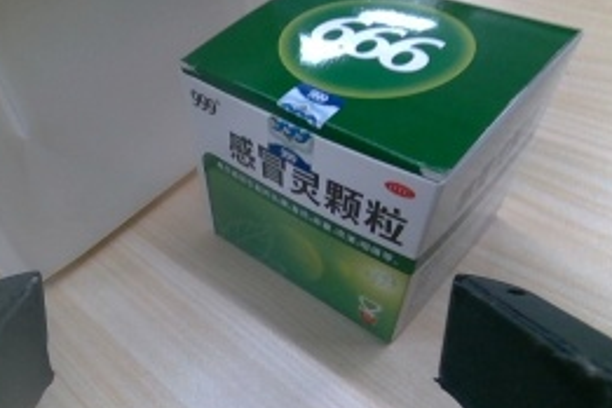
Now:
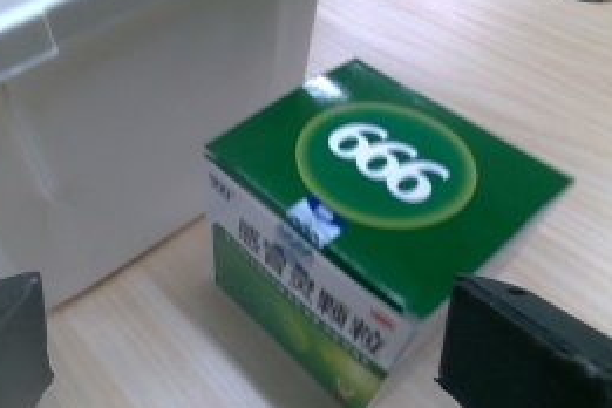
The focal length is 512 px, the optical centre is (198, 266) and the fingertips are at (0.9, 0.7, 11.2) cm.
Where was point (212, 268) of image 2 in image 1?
[209, 218]
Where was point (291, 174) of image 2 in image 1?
[278, 70]
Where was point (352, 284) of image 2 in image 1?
[361, 156]
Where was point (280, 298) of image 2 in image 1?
[285, 216]
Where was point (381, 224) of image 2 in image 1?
[379, 96]
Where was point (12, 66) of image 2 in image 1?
out of view
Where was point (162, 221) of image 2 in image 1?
[152, 175]
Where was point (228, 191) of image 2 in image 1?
[213, 102]
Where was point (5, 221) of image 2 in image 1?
out of view
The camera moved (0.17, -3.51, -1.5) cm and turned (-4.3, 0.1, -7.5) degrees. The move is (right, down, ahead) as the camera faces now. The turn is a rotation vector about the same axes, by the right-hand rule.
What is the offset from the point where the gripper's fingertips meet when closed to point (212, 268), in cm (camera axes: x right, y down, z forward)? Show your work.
In image 1: (209, 218)
Lens distortion: small
Without the rotation = (209, 218) rotated by (4.3, -0.1, 7.5) degrees = (217, 181)
Disparity in y = 181 - 268 = -87 px
Pixels from centre = 181 - 266 = -85 px
Depth = (focal length * move down - pixels from centre * move ahead) / disparity = (512 * (-3.51) - (-85) * (-1.5)) / (-87) = (-1797.12 - 127.5) / (-87) = -1924.62 / (-87) = 22.1 cm
Right of the camera = (x - centre x) * depth / focal length = (212 - 198) * 22.1 / 512 = 0.6 cm
Down from the camera = (y - centre y) * depth / focal length = (268 - 266) * 22.1 / 512 = 0.1 cm
Offset = (right, down, depth) - fingertips = (0.6, 0.1, 22.1) - (0.9, 0.7, 11.2) = (-0.3, -0.6, 10.9) cm
Would the fingertips close on that exact spot? no
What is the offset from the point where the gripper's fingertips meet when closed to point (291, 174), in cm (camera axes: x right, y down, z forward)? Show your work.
In image 1: (278, 70)
Lens distortion: small
Without the rotation = (278, 70) rotated by (4.3, -0.1, 7.5) degrees = (308, 37)
Disparity in y = 37 - 174 = -137 px
Pixels from centre = 37 - 266 = -229 px
Depth = (focal length * move down - pixels from centre * move ahead) / disparity = (512 * (-3.51) - (-229) * (-1.5)) / (-137) = (-1797.12 - 343.5) / (-137) = -2140.62 / (-137) = 15.6 cm
Right of the camera = (x - centre x) * depth / focal length = (291 - 198) * 15.6 / 512 = 2.8 cm
Down from the camera = (y - centre y) * depth / focal length = (174 - 266) * 15.6 / 512 = -2.8 cm
Offset = (right, down, depth) - fingertips = (2.8, -2.8, 15.6) - (0.9, 0.7, 11.2) = (1.9, -3.5, 4.4) cm
Would the fingertips close on that exact spot? no
